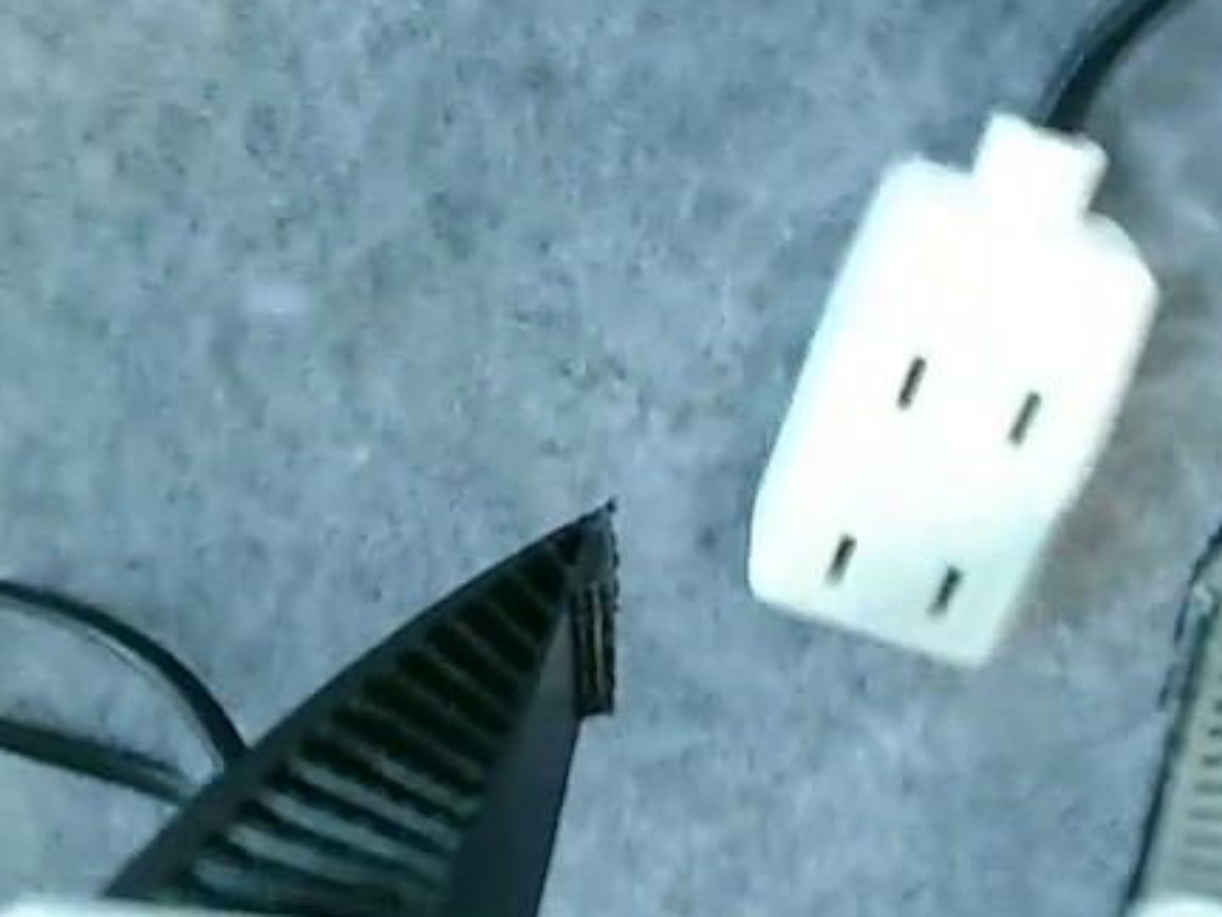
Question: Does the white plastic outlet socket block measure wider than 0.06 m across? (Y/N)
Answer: N.

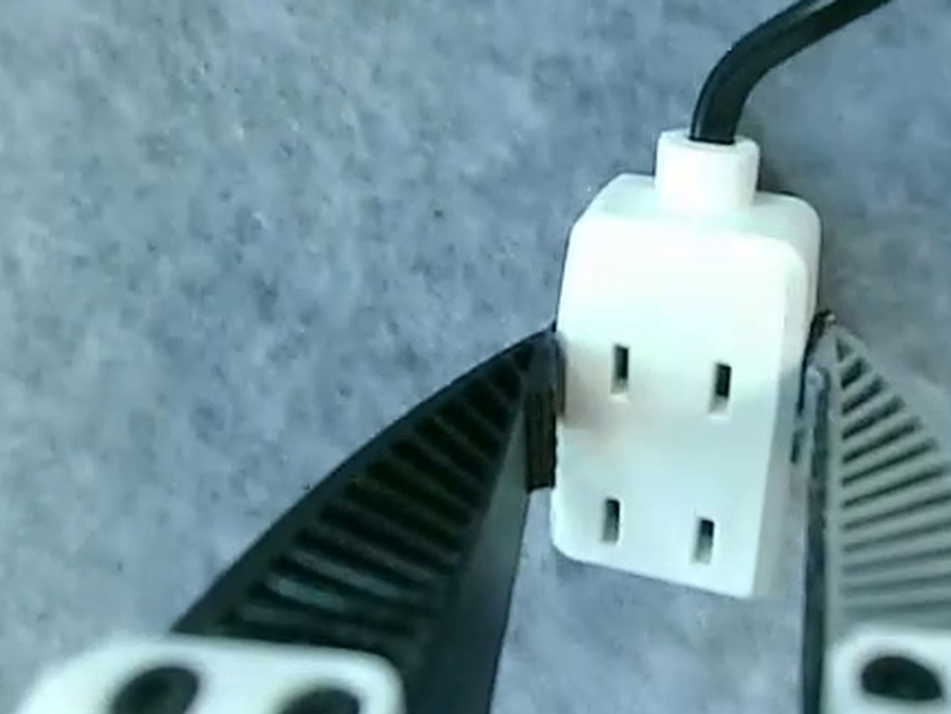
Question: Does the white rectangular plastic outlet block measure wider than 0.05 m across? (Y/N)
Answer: N.

